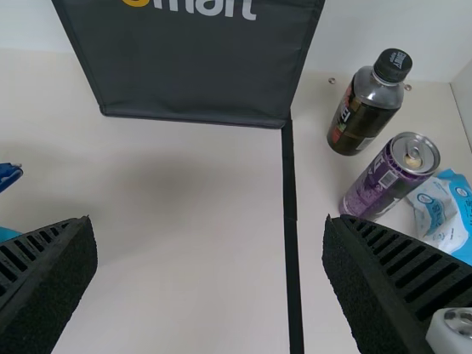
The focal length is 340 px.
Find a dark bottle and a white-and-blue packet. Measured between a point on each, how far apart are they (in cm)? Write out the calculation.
Dark bottle: pixel (368, 105), depth ~ 42.9 cm
White-and-blue packet: pixel (454, 218), depth ~ 41.6 cm
Offset in the image plane ~ 17.8 cm
Depth offset = 42.9 - 41.6 = 1.3 cm
Distance = sqrt(offset in the image plane**2 + depth offset**2) = sqrt(17.8**2 + 1.3**2) = 17.8 cm
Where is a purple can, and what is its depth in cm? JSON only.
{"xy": [385, 179], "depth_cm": 37.1}
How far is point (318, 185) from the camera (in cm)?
50.4
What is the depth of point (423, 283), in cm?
7.6
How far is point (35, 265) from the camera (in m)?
0.083
